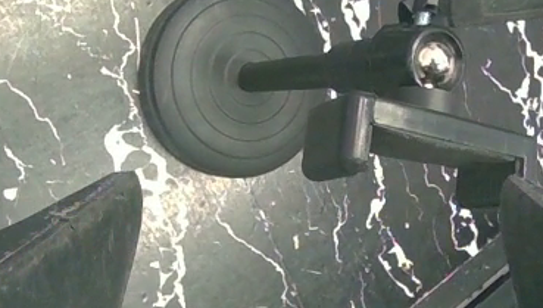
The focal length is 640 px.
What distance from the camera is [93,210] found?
125 millimetres

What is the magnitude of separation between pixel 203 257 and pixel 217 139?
2.76 inches

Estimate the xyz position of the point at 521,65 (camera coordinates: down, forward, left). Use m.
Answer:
(-0.069, 0.481, -0.196)

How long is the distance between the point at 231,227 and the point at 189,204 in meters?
0.030

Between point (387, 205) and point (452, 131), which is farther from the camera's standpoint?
point (387, 205)

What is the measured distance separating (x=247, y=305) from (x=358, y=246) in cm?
8.3

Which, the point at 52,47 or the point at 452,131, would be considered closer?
the point at 452,131

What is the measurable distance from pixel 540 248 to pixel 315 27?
293 millimetres

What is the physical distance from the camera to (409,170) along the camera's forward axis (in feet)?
1.430

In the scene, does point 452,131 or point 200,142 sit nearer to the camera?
point 452,131

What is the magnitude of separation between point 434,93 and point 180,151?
0.168 meters

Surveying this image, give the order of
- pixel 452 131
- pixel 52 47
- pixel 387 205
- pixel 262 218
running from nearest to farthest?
pixel 452 131 < pixel 52 47 < pixel 262 218 < pixel 387 205

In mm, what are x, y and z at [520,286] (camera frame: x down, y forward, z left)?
(28, 134, -53)

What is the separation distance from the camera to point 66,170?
13.23 inches

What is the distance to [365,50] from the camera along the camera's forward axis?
0.232 m

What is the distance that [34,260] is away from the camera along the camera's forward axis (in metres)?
0.101

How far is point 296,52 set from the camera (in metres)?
0.379

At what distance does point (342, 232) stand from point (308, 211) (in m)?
0.030

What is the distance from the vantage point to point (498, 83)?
0.470m

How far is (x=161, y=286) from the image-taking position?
36.2 cm

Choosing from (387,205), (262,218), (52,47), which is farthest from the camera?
(387,205)

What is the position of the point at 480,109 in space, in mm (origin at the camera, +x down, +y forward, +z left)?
(-33, 463, -156)

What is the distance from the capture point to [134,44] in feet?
1.138
